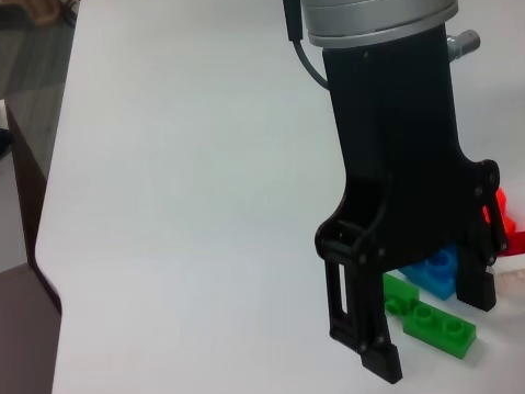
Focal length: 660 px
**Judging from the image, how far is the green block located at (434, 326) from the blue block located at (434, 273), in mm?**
About 33 millimetres, straight-line.

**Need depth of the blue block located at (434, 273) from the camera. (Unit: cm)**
Approximately 34.9 centimetres.

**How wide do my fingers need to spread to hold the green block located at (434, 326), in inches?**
Something like 0.7 inches.

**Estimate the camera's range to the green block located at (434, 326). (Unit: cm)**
That's 32.5 centimetres.

